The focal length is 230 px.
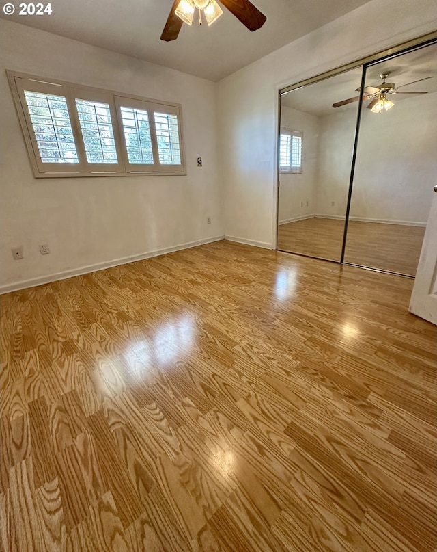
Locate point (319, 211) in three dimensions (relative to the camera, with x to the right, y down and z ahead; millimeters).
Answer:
(1981, -1254, 4445)

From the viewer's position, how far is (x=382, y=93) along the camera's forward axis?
314cm

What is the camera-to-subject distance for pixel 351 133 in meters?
3.50

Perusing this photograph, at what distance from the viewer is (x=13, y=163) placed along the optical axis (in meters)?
2.16

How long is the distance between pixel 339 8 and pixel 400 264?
2.52m

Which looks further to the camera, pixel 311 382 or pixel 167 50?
pixel 167 50

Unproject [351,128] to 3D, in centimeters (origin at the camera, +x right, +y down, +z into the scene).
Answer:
(206, -227, 351)

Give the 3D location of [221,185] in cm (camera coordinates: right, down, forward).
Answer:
(5, -155, 388)

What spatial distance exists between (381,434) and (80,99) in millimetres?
3562

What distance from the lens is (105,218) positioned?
2.81 meters

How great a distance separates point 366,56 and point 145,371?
321cm

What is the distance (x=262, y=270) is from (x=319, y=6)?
241 cm

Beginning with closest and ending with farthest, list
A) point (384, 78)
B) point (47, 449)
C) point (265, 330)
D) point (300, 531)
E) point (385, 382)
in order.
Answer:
point (300, 531) → point (47, 449) → point (385, 382) → point (265, 330) → point (384, 78)

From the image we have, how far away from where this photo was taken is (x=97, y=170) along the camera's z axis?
8.61 ft

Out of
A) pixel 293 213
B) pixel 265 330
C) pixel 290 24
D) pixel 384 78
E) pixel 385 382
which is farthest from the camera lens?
pixel 293 213

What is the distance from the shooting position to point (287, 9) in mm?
2006

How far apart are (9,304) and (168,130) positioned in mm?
2740

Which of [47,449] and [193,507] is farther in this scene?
[47,449]

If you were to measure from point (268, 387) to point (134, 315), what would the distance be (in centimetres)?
118

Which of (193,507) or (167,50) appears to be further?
(167,50)

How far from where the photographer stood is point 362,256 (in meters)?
2.90

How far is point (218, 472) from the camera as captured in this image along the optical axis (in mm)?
801

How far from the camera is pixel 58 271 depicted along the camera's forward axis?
2.59 metres
